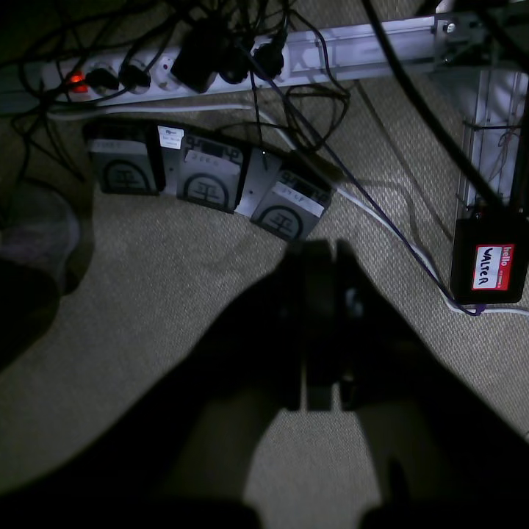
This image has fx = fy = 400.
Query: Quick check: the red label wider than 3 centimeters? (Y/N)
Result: Y
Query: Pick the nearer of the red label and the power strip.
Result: the power strip
